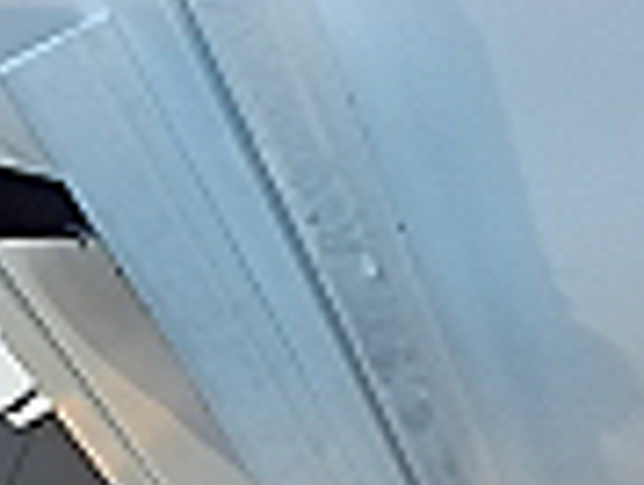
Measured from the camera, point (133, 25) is 0.169 m away.
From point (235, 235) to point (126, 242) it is 0.032 m.
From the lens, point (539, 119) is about 0.119 m away.
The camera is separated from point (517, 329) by 0.154 m.
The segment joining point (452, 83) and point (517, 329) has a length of 0.063 m.
